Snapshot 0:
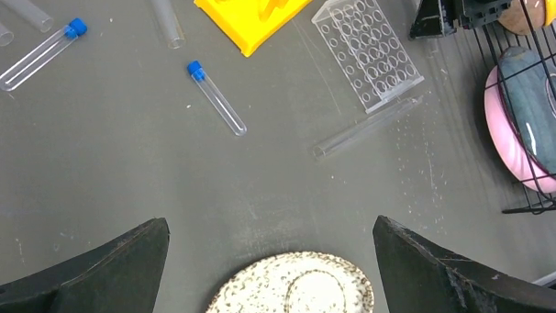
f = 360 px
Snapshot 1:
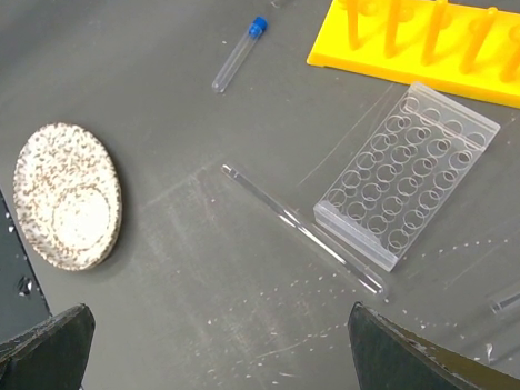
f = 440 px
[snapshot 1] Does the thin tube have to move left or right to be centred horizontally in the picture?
left
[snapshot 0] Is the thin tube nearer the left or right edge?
left
